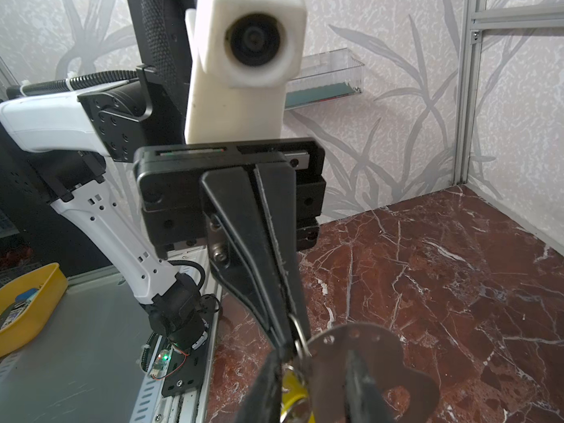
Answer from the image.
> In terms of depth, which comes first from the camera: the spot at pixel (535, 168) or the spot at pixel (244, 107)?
The spot at pixel (244, 107).
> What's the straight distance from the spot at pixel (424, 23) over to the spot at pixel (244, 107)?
69.5 centimetres.
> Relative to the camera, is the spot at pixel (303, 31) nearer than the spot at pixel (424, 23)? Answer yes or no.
Yes.
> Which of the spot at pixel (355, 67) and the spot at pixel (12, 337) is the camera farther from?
The spot at pixel (12, 337).
